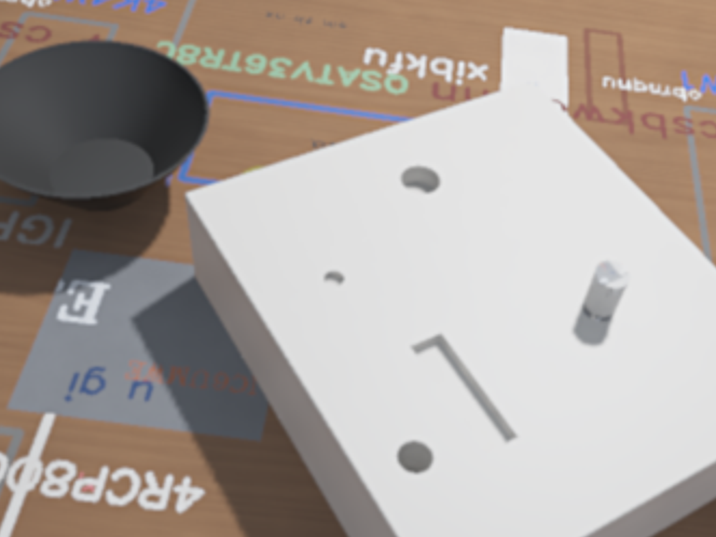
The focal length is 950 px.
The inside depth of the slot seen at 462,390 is 0.5 cm.
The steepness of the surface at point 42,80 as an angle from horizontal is 54°.
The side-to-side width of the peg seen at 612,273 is 1.3 cm.
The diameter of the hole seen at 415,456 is 1.3 cm.
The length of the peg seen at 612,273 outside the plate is 2.0 cm.
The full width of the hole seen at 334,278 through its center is 0.8 cm.
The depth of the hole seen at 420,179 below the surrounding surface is 1.0 cm.
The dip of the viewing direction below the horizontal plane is 50°.
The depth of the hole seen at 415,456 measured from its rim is 2.0 cm.
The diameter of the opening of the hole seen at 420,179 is 1.7 cm.
